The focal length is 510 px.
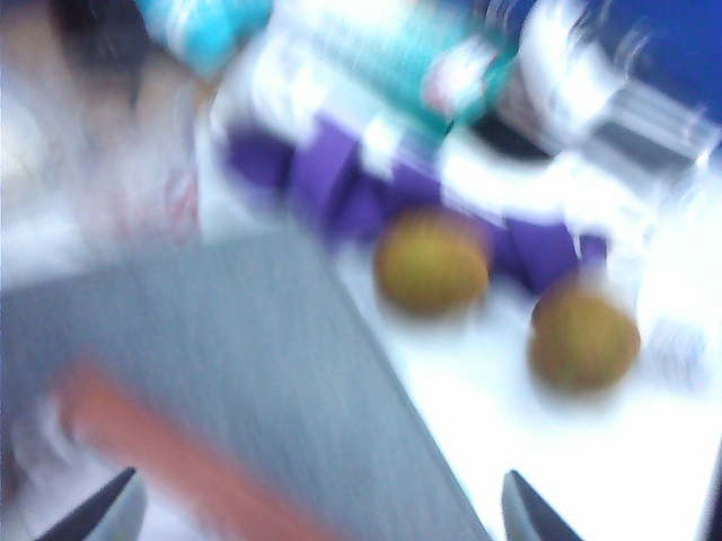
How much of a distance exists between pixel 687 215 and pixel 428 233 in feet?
0.749

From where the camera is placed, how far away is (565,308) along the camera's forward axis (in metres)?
0.297

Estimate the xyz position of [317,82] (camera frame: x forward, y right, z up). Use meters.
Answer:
(0.349, -0.036, 0.129)

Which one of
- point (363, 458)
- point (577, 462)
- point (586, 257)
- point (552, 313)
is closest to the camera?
point (363, 458)

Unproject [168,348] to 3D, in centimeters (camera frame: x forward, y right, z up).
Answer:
(23.8, -9.4, -3.6)

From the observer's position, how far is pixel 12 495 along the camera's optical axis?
0.622ft

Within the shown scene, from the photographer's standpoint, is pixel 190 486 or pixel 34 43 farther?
pixel 34 43

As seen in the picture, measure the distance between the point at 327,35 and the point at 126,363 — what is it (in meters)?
0.237

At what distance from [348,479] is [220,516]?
0.061m

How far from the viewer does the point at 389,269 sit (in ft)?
0.993

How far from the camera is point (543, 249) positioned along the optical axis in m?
0.321

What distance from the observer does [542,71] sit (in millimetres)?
420

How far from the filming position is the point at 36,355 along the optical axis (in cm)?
22.7

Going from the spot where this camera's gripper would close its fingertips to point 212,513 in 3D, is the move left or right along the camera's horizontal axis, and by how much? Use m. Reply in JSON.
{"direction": "left", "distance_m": 0.043}

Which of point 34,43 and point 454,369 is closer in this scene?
point 454,369

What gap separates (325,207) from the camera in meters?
0.323

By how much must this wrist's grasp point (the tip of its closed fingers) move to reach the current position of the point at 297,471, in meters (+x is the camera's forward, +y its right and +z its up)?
(0.118, -0.021, -0.045)

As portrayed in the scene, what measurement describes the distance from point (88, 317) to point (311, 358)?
10.6 centimetres

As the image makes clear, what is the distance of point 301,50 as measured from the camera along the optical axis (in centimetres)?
35.4

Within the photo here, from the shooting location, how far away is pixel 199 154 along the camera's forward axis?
1.249 ft

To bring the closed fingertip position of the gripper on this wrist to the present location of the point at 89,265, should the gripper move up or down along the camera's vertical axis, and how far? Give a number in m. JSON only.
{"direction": "up", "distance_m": 0.041}

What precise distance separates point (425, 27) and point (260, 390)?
28.2 centimetres

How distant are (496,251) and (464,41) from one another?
16.4 cm

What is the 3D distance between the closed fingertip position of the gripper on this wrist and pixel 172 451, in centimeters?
10.7

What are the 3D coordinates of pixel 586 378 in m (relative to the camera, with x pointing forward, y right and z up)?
(0.277, 0.116, -0.057)

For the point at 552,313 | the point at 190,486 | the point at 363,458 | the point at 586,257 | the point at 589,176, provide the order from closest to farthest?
the point at 190,486 < the point at 363,458 < the point at 552,313 < the point at 586,257 < the point at 589,176

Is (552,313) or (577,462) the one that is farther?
(552,313)
